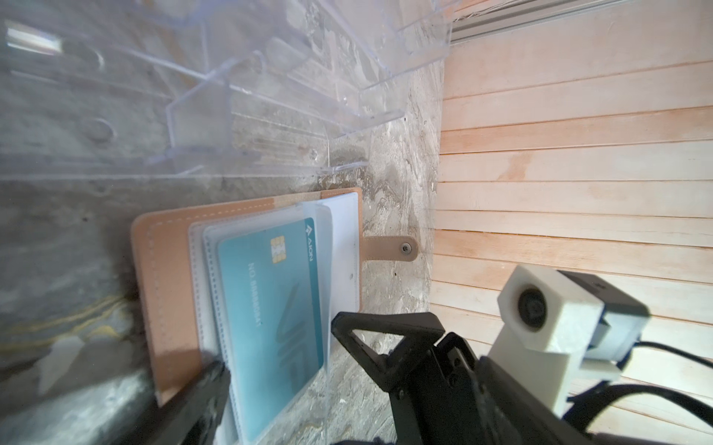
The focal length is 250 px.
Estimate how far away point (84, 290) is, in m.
0.068
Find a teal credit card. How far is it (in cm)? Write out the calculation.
Position in the image: (268, 260)
Edges: (263, 230), (276, 415)
Span in the image = √((276 − 263)² + (415 − 230)²) = 185 px
Actual span ≈ 8.8 cm
Distance = focal length × actual span / span in the image = 250 × 8.8 / 185 = 11.9 cm
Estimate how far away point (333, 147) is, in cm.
17.4
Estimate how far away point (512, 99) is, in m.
0.562
